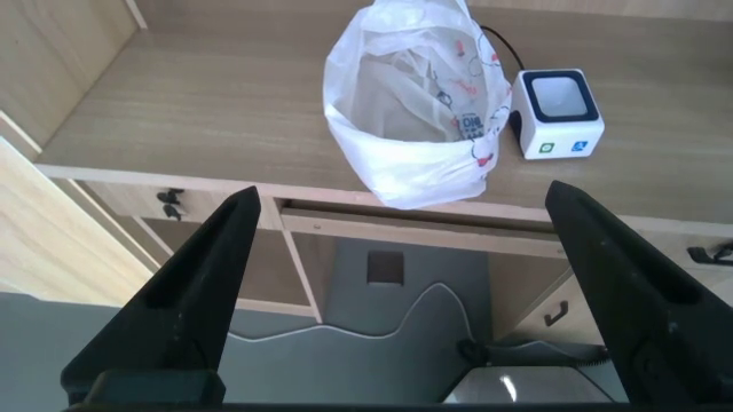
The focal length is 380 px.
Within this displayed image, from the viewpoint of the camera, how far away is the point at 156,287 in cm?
8.9

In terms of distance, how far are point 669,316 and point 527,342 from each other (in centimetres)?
104.1

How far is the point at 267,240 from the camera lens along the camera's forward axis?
1.047m

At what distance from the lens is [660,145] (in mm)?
510

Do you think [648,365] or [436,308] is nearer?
[648,365]

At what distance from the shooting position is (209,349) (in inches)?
3.83

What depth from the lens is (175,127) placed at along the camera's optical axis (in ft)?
1.709

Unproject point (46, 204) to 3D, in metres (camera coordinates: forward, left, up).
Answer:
(0.583, 0.481, 0.019)

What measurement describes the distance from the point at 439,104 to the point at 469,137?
72 millimetres

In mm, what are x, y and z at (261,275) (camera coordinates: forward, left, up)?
(992, 261, -153)

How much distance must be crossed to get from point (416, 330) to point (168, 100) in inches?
31.45

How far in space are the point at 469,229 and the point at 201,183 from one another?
36.3cm

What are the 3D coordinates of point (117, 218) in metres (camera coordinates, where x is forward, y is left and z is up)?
(0.636, 0.407, -0.002)

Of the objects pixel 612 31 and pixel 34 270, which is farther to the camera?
pixel 34 270

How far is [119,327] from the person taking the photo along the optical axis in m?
0.080

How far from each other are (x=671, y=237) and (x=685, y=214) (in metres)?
0.053

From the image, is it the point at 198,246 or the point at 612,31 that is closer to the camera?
the point at 198,246

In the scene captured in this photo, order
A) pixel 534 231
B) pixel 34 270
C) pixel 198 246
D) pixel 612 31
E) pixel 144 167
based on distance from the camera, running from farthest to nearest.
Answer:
pixel 34 270 > pixel 612 31 > pixel 534 231 > pixel 144 167 > pixel 198 246

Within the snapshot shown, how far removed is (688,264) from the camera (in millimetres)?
542

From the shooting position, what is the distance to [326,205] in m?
0.565

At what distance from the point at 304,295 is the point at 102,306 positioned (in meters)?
0.628

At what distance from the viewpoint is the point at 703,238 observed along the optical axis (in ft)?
1.629

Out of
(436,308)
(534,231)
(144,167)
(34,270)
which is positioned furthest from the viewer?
(436,308)
